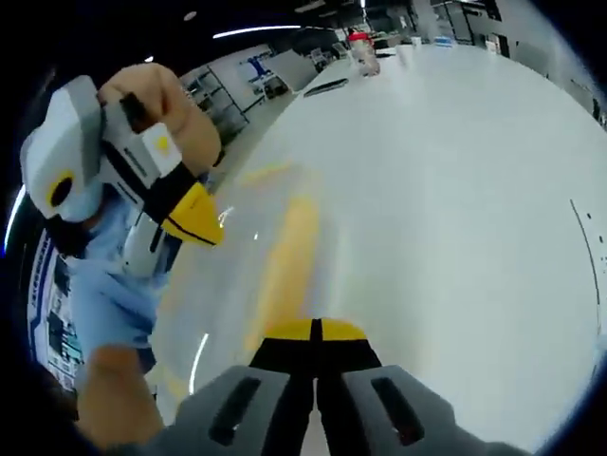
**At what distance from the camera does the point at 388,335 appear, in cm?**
Approximately 12.0 centimetres.

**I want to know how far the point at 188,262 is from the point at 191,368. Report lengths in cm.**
18.4 centimetres or so.

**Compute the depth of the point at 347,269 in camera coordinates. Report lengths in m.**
Roughly 0.166 metres.

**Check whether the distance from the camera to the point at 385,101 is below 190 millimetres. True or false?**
false

